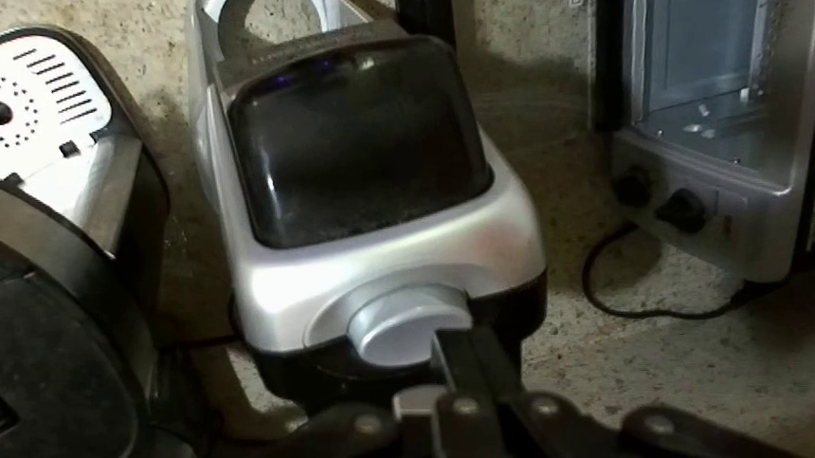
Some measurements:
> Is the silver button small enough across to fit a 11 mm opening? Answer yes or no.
No
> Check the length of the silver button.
38 mm
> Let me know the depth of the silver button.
219 mm
